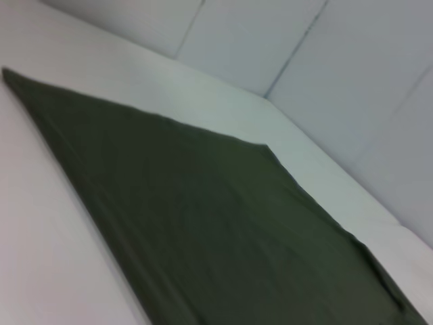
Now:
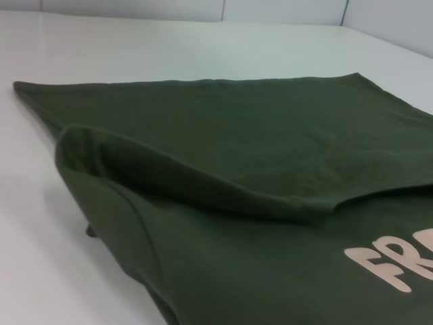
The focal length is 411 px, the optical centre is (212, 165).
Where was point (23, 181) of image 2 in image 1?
[15, 161]
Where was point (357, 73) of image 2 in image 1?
[266, 145]
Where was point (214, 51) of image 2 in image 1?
[166, 88]
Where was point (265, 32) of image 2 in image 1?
[207, 83]
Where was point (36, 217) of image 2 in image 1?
[27, 194]
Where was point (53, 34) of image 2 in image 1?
[31, 24]
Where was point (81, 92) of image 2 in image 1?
[58, 94]
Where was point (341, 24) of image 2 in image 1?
[265, 97]
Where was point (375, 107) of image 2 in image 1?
[274, 178]
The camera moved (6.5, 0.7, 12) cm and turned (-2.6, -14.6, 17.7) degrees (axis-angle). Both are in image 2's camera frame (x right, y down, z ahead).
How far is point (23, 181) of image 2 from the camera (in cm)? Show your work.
Match in image 1: (15, 161)
Lens distortion: small
Without the rotation = (15, 161) rotated by (2.6, 14.6, -17.7) degrees = (135, 184)
Parallax in x = 135 − 23 = 112 px
Pixels from centre = 135 − 212 = -77 px
Depth = (focal length × move right − pixels from centre × move ahead) / parallax = (411 × 6.5 − (-77) × 12) / 112 = (2671.5 − (-924)) / 112 = 3595.5 / 112 = 32.1 cm
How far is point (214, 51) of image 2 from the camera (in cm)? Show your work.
Match in image 1: (166, 88)
Lens distortion: small
Without the rotation = (166, 88) rotated by (2.6, 14.6, -17.7) degrees = (245, 71)
Parallax in x = 245 − 214 = 31 px
Pixels from centre = 245 − 212 = 33 px
Depth = (focal length × move right − pixels from centre × move ahead) / parallax = (411 × 6.5 − 33 × 12) / 31 = (2671.5 − 396) / 31 = 2275.5 / 31 = 73.4 cm
